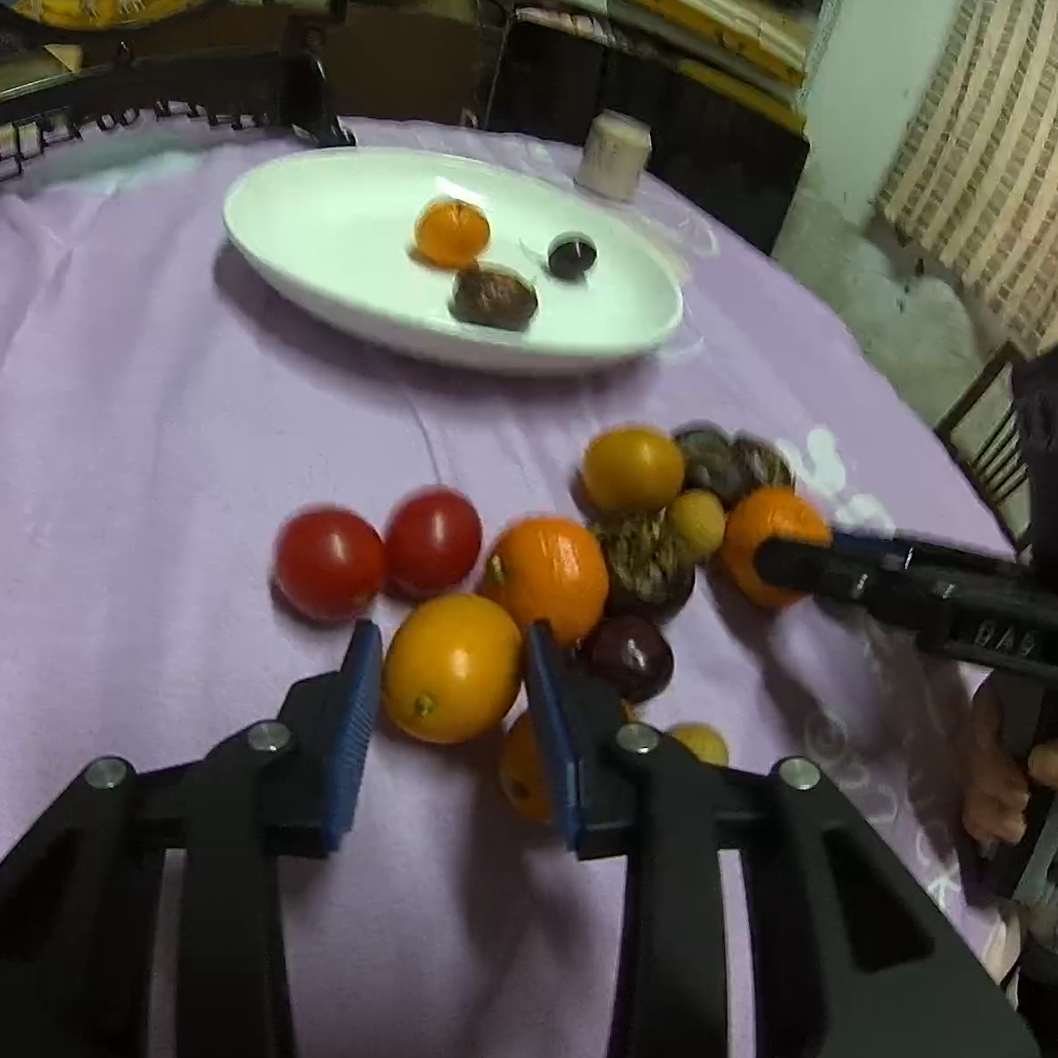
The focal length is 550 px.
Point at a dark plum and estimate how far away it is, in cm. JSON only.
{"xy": [573, 254], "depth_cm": 29.3}
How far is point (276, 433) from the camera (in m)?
0.187
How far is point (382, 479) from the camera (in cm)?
18.5
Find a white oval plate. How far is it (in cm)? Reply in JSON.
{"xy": [308, 223], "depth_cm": 28.3}
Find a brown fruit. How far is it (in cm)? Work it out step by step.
Location: (493, 296)
Endpoints: (453, 288), (537, 308)
Size in pixels = sqrt((537 - 453)^2 + (308 - 288)^2) = 86 px
Actual size: about 4.0 cm
Distance = focal length * actual size / size in pixels = 550 * 4.0 / 86 = 25.6 cm
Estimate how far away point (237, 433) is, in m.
0.183
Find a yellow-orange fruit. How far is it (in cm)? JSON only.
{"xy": [451, 670], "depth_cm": 11.3}
